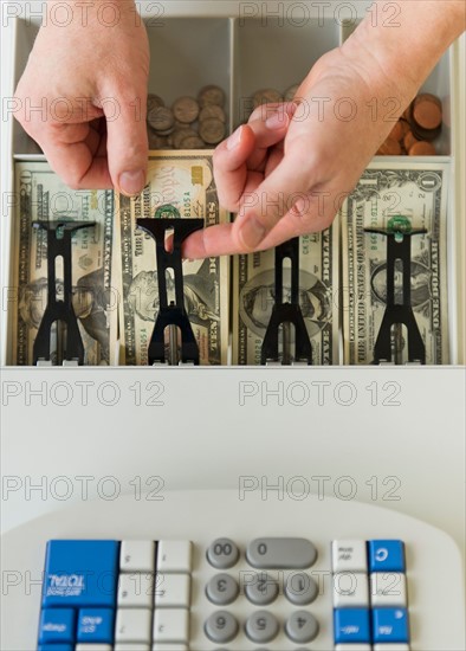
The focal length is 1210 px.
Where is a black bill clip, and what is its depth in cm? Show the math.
Location: (394, 307)
Endpoints: (397, 216), (399, 363)
Span in the image = √((399 - 397)² + (363 - 216)²) = 147 px
True span ≈ 8.9 cm
Distance = focal length · true span / span in the image = 1210 · 8.9 / 147 = 73.3 cm
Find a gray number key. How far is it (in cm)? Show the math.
Location: (280, 553)
Endpoints: (246, 553), (316, 554)
Span in the image = √((316 - 246)² + (554 - 553)²) = 70 px
True span ≈ 3.6 cm
Distance = focal length · true span / span in the image = 1210 · 3.6 / 70 = 62.2 cm
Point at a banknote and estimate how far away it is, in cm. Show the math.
Location: (141, 268)
Endpoints: (146, 362), (172, 152)
Span in the image = √((172 - 146)² + (362 - 152)²) = 212 px
True span ≈ 12.9 cm
Distance = focal length · true span / span in the image = 1210 · 12.9 / 212 = 73.6 cm
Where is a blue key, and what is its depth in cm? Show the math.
Location: (81, 573)
Endpoints: (43, 586), (117, 561)
Span in the image = √((117 - 43)² + (586 - 561)²) = 78 px
True span ≈ 4.1 cm
Distance = focal length · true span / span in the image = 1210 · 4.1 / 78 = 63.6 cm
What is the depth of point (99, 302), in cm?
73.4
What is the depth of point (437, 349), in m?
0.728
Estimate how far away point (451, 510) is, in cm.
68.1
